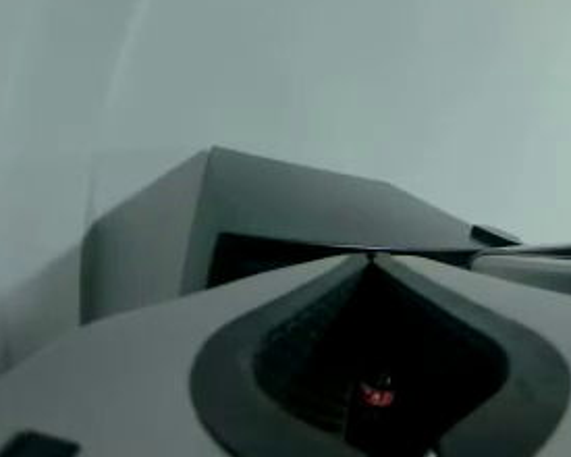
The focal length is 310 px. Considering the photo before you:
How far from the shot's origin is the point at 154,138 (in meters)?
0.531

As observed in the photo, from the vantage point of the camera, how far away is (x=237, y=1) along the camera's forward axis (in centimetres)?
44.8

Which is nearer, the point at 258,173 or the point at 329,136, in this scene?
the point at 258,173

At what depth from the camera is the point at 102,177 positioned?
0.544 m

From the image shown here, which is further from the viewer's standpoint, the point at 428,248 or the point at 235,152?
the point at 235,152

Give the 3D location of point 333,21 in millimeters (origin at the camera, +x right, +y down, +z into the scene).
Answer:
(76, -379, 493)

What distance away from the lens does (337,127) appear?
590 millimetres

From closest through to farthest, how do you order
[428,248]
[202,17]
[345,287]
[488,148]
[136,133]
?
[345,287], [428,248], [202,17], [136,133], [488,148]

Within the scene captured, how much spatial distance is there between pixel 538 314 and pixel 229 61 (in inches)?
21.75

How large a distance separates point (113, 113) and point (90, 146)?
6.7cm

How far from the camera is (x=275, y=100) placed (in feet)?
1.780

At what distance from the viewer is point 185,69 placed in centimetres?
48.8

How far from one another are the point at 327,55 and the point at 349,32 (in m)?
0.068

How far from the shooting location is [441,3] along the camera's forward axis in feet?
1.665

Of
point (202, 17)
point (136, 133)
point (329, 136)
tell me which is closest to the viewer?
point (202, 17)

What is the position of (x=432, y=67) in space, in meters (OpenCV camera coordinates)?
(0.322, -0.342, 0.574)

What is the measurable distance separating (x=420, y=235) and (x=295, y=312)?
0.313 metres

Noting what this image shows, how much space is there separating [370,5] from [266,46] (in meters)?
0.231

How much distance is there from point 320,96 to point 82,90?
0.404 metres

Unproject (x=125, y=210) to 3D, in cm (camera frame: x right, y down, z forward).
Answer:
(-28.8, -1.8, 58.0)

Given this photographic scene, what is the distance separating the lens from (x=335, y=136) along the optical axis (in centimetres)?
59.8

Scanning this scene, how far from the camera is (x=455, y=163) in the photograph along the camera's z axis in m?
0.696

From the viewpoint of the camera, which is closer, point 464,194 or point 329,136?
point 329,136
